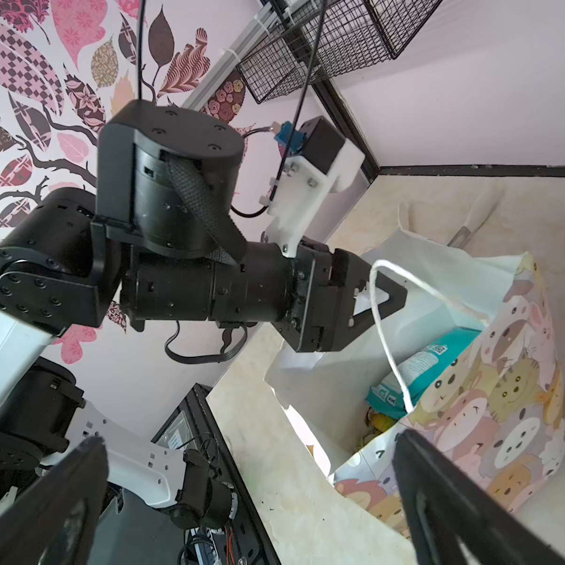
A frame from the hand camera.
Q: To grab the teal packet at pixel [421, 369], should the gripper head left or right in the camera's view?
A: Right
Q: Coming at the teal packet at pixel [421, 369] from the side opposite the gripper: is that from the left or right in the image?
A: Right
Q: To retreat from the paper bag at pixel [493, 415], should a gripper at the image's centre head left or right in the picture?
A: Left
